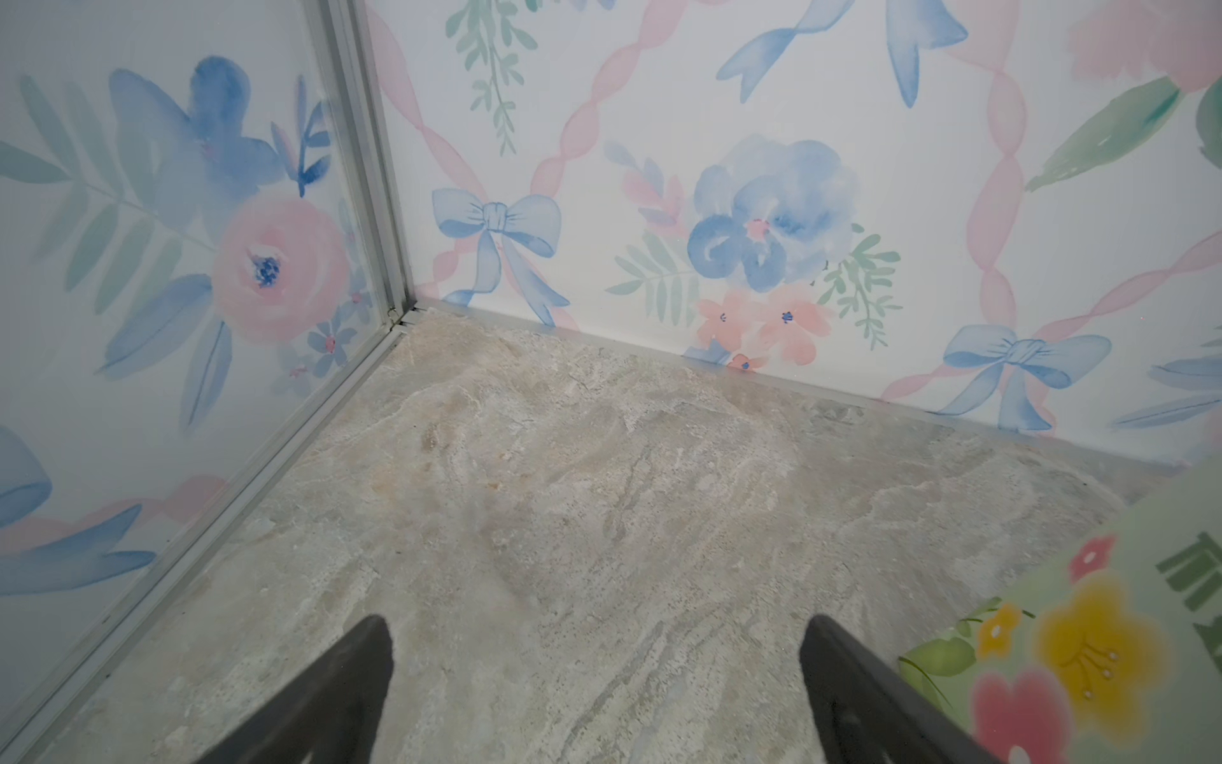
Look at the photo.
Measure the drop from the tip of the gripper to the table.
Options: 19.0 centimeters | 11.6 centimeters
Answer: 19.0 centimeters
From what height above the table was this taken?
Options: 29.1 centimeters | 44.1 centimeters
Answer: 29.1 centimeters
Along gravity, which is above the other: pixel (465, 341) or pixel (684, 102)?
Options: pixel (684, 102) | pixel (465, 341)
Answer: pixel (684, 102)
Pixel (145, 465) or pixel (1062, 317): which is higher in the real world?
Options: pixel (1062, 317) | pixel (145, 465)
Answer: pixel (1062, 317)
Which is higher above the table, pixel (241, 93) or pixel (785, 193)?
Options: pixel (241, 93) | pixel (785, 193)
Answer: pixel (241, 93)
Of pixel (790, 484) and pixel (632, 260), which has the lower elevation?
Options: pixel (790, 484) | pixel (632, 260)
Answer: pixel (790, 484)
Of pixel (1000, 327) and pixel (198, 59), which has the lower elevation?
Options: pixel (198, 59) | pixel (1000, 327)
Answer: pixel (1000, 327)
